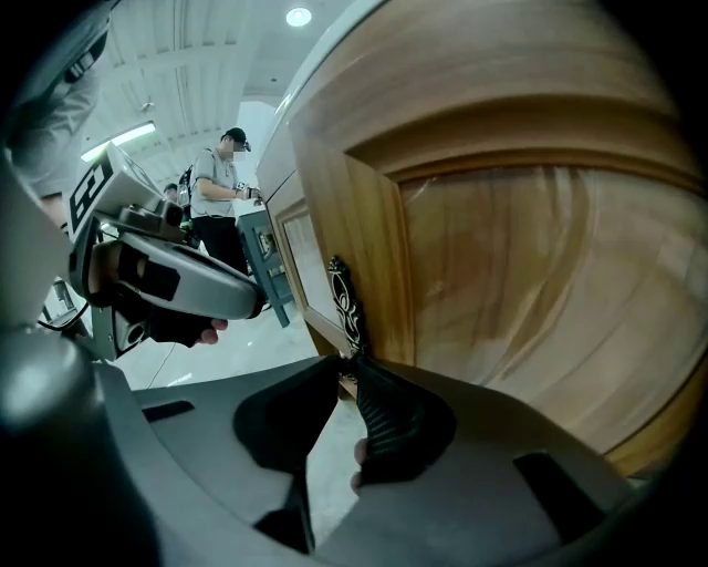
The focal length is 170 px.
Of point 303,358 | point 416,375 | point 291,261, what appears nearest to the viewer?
point 416,375

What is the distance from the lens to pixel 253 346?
941 mm

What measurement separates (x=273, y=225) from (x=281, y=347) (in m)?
0.817

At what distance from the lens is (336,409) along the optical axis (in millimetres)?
518

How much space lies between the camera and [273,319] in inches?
47.06

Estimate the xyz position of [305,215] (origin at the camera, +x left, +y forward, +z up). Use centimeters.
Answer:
(5.9, 20.6, 8.2)

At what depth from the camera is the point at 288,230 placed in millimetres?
281

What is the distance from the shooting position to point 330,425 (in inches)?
18.40

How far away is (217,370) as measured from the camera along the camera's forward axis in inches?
29.83

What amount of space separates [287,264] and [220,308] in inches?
10.17

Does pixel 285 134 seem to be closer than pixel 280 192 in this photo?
Yes

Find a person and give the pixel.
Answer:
[220,188]

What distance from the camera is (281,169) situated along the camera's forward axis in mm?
197

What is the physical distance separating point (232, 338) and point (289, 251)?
1155 mm

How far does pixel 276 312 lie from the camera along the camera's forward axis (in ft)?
3.420

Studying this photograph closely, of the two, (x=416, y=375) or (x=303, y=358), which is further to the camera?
(x=303, y=358)

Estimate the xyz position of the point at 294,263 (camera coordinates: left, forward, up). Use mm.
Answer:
(110, 318, 30)

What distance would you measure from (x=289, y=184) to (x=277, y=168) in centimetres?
4.6
